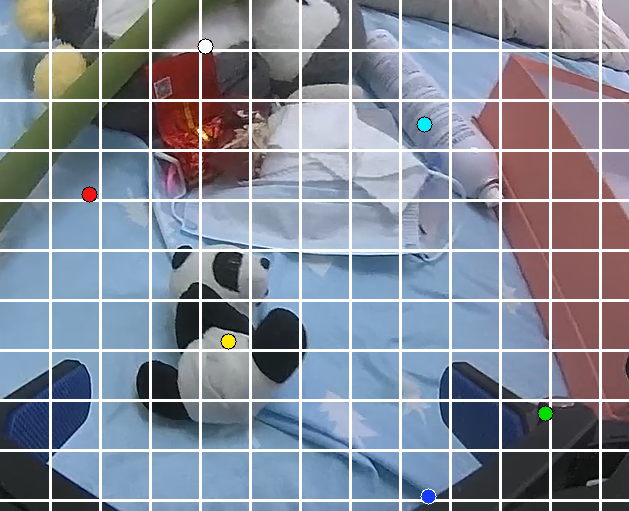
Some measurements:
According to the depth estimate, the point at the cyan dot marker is 511 millimeters from the camera.
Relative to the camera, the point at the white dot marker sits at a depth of 404 millimeters.
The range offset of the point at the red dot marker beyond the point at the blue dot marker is 67 millimeters.
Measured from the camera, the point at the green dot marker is 98 millimeters away.
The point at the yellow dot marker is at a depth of 283 millimeters.
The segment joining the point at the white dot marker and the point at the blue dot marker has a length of 362 millimeters.
